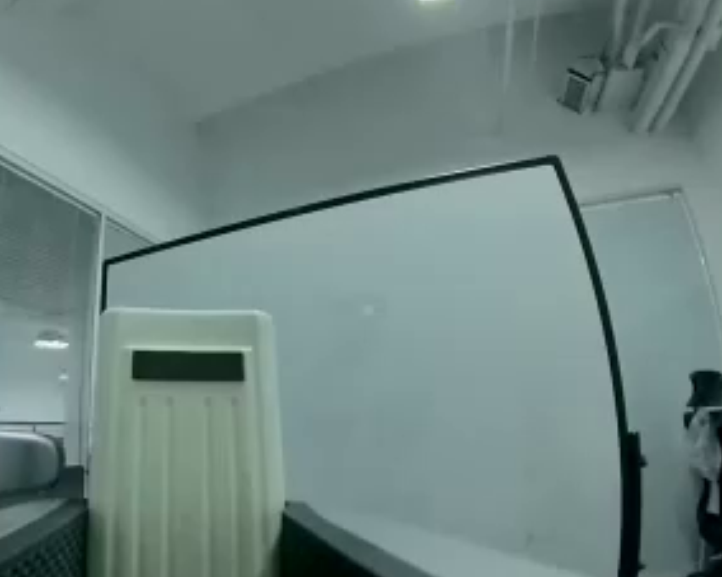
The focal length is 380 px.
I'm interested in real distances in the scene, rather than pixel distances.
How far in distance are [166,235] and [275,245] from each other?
1847mm

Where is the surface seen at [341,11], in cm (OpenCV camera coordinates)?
(0.8, -186.0, 243.4)

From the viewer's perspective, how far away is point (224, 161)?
113.57 inches

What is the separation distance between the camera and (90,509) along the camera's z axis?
0.067 m

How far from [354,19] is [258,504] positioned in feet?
10.094

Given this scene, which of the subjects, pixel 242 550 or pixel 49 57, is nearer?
pixel 242 550

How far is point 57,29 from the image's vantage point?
1.566m

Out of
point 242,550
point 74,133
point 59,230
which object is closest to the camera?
point 242,550

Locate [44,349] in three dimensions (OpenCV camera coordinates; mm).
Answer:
(-1339, 254, 1261)

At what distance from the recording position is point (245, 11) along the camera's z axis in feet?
7.301

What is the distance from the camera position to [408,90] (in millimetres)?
2829

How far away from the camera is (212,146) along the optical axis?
2939 mm

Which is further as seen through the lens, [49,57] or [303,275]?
[49,57]

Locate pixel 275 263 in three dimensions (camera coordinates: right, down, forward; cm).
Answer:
(-19.3, -6.1, 89.5)

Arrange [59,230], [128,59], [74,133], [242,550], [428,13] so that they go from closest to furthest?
1. [242,550]
2. [59,230]
3. [74,133]
4. [128,59]
5. [428,13]

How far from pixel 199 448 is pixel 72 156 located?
2244 millimetres

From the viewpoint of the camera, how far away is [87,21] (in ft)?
5.862

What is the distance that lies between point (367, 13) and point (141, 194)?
77.93 inches

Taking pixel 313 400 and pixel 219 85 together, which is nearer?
pixel 313 400

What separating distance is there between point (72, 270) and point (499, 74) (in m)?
3.073

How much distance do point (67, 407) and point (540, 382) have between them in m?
1.771

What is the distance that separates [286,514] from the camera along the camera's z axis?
0.291 ft

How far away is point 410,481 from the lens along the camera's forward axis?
2.398ft
